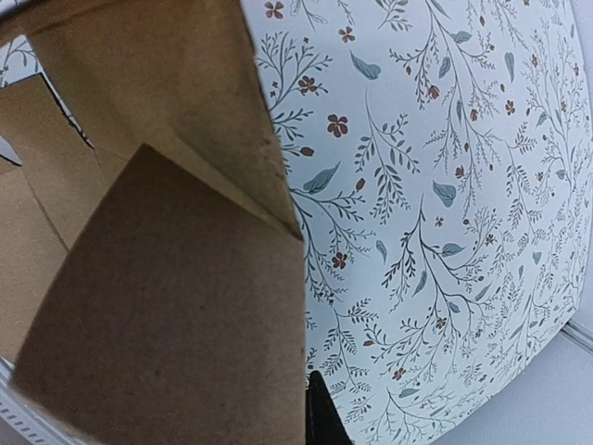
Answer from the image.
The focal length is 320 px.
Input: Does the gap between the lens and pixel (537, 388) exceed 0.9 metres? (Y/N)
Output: N
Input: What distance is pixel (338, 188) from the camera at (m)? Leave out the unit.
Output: 0.231
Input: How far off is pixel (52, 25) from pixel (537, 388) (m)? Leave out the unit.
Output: 0.864
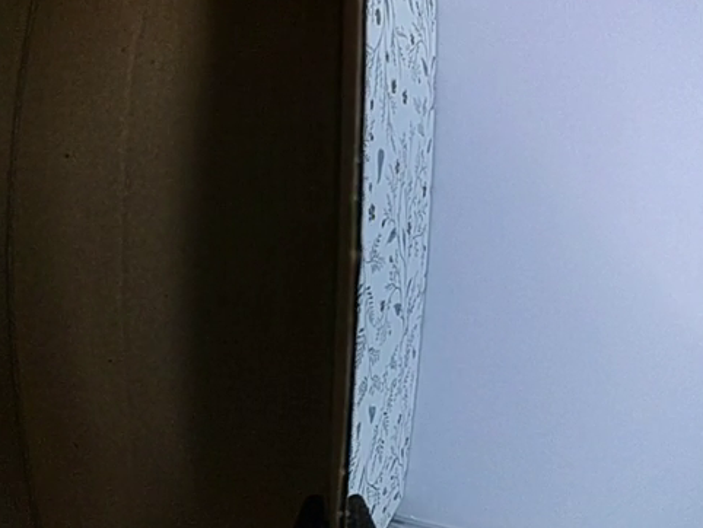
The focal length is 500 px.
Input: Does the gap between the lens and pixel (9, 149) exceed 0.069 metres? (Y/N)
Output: Y
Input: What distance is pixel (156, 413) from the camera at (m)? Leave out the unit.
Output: 0.162
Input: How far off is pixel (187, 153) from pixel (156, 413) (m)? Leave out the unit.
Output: 0.091
